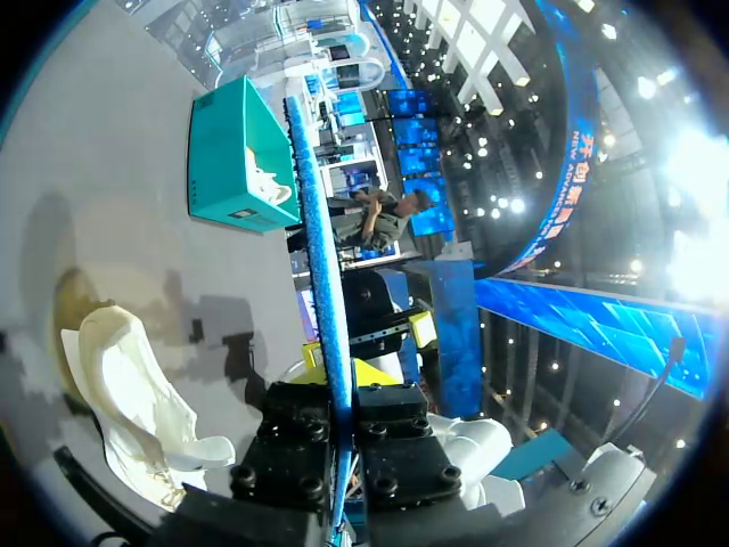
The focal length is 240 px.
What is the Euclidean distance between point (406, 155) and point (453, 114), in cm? Approximately 184.9 centimetres
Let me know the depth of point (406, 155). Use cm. Approximately 592.8 centimetres
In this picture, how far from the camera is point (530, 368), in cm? Approximately 413.9 centimetres
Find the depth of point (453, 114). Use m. Approximately 5.049 metres
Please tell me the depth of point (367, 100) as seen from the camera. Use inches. Approximately 218.2 inches
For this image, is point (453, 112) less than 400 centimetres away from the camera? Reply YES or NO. NO
